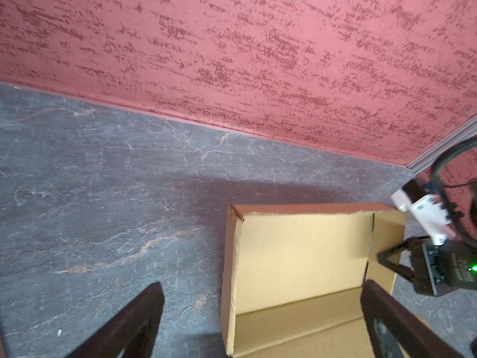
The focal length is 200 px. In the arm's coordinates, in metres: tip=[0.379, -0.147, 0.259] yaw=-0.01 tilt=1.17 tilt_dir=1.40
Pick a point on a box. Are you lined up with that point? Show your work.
Box: at (300, 252)
Going straight down, the gripper lands at: (198, 330)
Error right in the image ≈ 0.132 m
Error up in the image ≈ 0.091 m
Image right, in the arm's axes = (cos(yaw), sin(yaw)) = (cos(-0.01), sin(-0.01)) = (1.000, -0.010)
Image up, in the arm's axes = (-sin(yaw), cos(yaw)) = (0.010, 1.000)
Move = error right × image right + error up × image up = 0.132 × (1.000, -0.010) + 0.091 × (0.010, 1.000) = (0.133, 0.090) m
Target = tip + move = (0.379, -0.147) + (0.133, 0.090) = (0.512, -0.057) m
Length of the move = √(0.133² + 0.090²) = 0.161 m
Lined up (within 0.02 m)? 0.161 ≥ 0.02, so no
